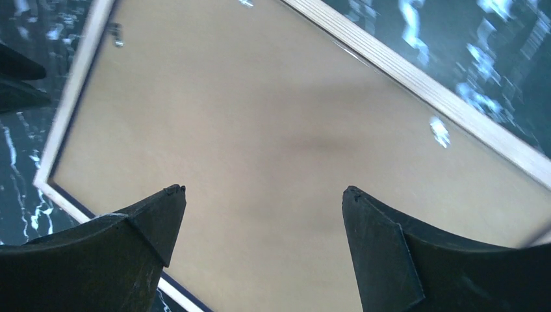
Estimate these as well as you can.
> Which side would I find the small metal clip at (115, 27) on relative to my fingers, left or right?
Pretty sure it's left.
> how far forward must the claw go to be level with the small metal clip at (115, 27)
7.8 in.
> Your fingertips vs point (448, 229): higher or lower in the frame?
The fingertips are higher in the frame.
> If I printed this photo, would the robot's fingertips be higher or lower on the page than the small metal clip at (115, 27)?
In the photo, the robot's fingertips appear lower than the small metal clip at (115, 27).
